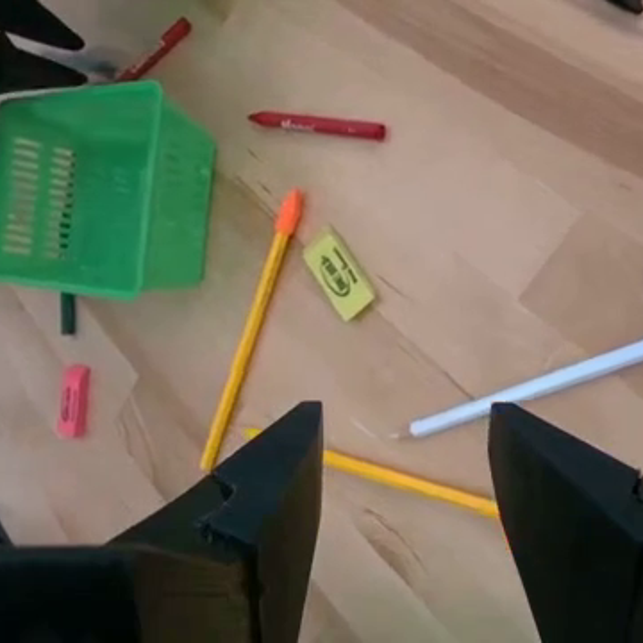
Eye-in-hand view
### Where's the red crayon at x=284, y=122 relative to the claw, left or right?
left

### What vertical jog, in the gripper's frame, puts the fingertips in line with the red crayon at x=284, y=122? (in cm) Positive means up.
4.9

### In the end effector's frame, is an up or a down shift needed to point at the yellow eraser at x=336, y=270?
down

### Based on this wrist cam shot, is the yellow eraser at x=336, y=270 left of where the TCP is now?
yes

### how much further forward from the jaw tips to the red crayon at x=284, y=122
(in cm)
23.9

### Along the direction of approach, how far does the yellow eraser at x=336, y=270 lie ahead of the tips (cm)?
19.1

